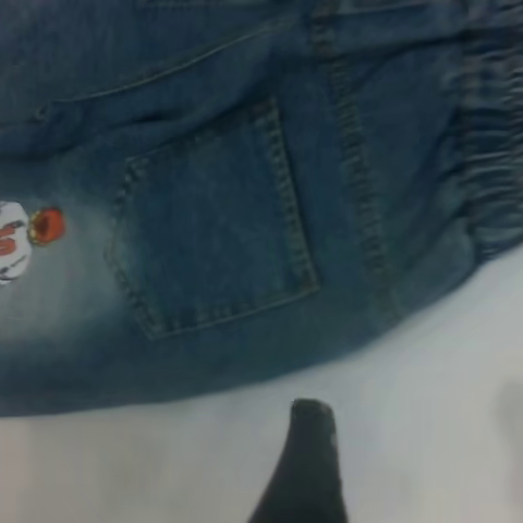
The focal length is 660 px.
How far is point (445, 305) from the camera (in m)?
0.352
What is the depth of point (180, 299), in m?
0.408
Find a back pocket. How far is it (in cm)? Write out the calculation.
Pixel: (207, 250)
Endpoints: (178, 142), (235, 318)
Span in pixels = sqrt((235 - 178)**2 + (318 - 142)**2) = 185 px
Actual span ~ 11.8 cm
Depth = focal length * actual span / span in pixels = 660 * 11.8 / 185 = 42.1 cm
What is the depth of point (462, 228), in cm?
34.2
